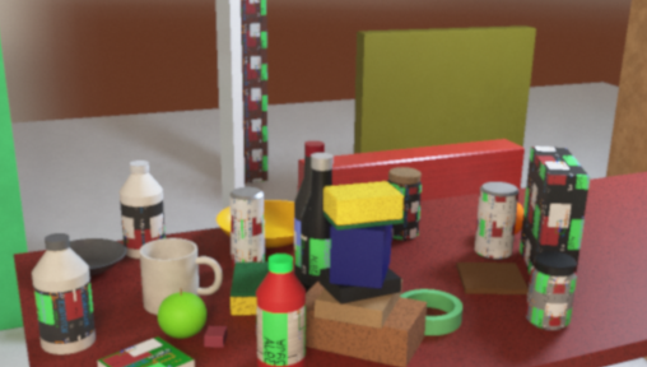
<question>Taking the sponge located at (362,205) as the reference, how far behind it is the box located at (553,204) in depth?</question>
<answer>about 8.5 inches</answer>
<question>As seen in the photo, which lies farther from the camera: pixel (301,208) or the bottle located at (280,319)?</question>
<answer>pixel (301,208)</answer>
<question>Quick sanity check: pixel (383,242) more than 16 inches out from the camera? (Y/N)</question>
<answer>Y</answer>
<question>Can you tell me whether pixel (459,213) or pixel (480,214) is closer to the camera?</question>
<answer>pixel (480,214)</answer>
